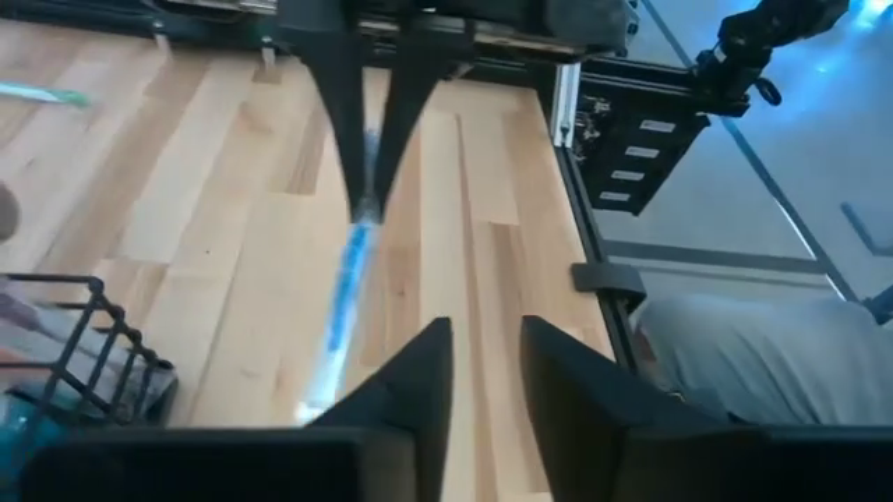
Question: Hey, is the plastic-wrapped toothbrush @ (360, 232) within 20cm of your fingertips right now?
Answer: yes

